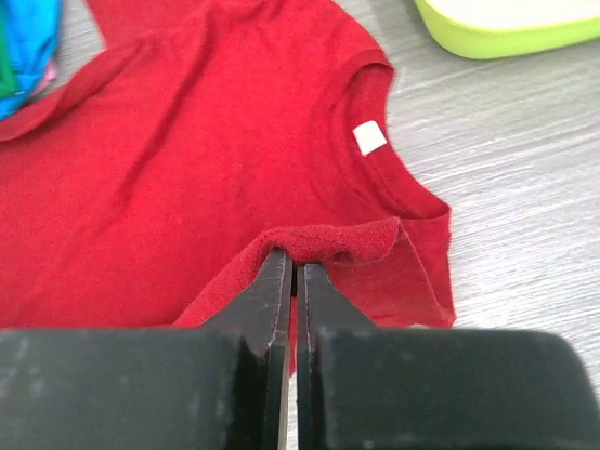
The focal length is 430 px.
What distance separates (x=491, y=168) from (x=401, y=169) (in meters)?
0.07

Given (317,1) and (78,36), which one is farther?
(78,36)

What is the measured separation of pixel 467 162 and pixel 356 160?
93 millimetres

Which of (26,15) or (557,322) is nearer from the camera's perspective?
(557,322)

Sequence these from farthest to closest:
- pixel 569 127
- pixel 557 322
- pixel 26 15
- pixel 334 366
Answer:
1. pixel 26 15
2. pixel 569 127
3. pixel 557 322
4. pixel 334 366

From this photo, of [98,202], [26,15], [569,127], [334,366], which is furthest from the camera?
[26,15]

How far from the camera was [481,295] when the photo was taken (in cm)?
33.0

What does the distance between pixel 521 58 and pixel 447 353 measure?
417 mm

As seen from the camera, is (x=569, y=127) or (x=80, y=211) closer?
(x=569, y=127)

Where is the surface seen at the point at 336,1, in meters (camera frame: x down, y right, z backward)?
(-0.223, 0.036, -0.414)

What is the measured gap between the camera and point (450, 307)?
1.069 feet

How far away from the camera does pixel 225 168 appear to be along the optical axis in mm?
385

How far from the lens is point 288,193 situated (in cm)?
37.1

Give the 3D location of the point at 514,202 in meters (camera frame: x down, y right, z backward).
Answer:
(-0.018, 0.175, -0.342)

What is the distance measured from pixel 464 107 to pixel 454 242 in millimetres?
122

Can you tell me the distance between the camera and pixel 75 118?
42.4cm

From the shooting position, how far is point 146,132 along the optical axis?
0.41 m

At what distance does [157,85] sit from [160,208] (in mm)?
128

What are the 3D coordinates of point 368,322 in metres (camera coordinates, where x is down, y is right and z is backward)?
(0.020, 0.014, -0.085)

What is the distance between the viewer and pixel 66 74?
1.460ft

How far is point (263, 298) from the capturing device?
9.8cm

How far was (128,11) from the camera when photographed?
1.466 ft

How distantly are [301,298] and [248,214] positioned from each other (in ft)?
0.91
